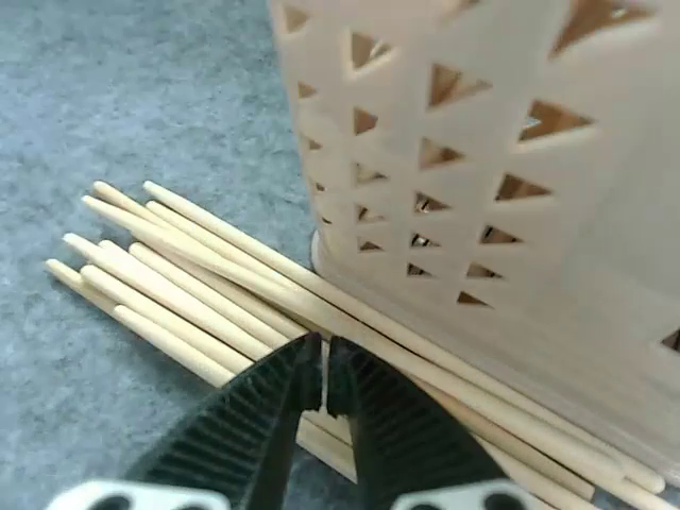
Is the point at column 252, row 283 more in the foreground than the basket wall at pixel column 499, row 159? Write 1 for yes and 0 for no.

0

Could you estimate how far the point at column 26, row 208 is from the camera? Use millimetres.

about 184 millimetres

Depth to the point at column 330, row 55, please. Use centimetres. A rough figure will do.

about 9 centimetres

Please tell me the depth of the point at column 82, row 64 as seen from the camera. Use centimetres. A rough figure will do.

about 23 centimetres

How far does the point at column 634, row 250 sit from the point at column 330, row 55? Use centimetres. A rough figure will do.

about 6 centimetres

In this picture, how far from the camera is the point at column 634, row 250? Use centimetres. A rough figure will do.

about 8 centimetres

